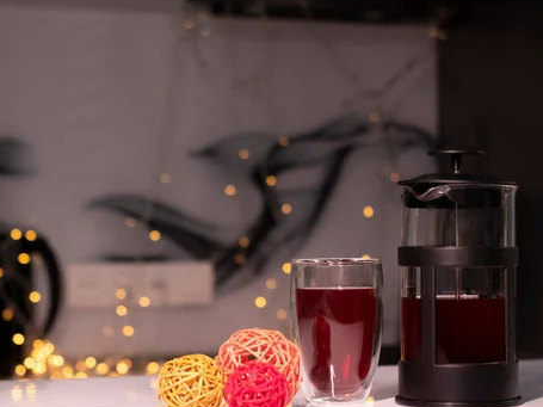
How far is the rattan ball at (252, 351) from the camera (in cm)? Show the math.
Opposite edges: (220, 346), (301, 380)
Actual span ≈ 8.7 cm
Span in pixels = √((301 - 220)² + (380 - 346)²) = 88 px
Focal length ≈ 950 px
Depth = focal length · actual span / span in pixels = 950 · 8.7 / 88 = 93.9 cm
